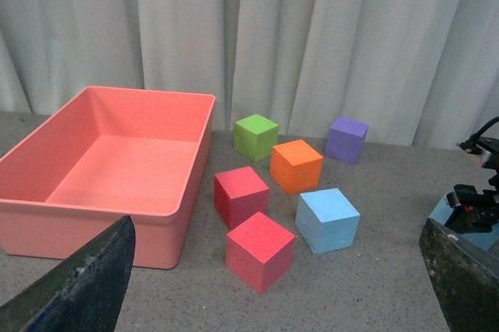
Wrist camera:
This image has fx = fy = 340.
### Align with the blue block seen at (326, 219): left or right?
right

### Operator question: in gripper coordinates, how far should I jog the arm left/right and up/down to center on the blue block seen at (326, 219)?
3.7 in right; 8.1 in down

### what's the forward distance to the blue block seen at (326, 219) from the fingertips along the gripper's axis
10.2 in

